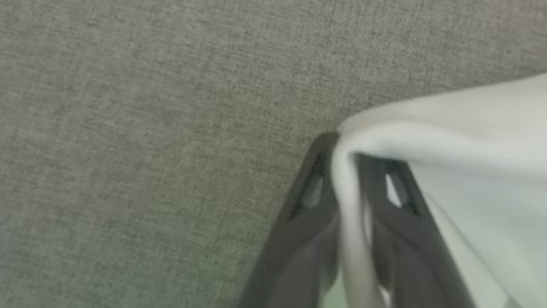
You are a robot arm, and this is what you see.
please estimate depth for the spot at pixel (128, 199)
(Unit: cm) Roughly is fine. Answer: 13
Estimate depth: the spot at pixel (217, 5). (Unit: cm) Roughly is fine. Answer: 14
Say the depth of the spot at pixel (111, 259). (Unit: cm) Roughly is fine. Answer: 13
